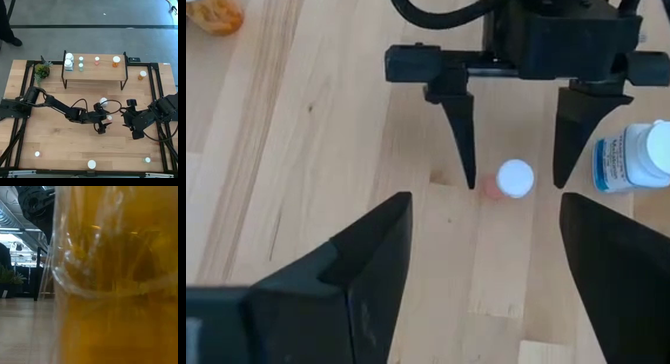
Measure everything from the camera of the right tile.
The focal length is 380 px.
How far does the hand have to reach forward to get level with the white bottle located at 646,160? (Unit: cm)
15.5 cm ahead.
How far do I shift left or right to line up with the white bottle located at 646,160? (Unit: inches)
Approximately 5.2 in right.
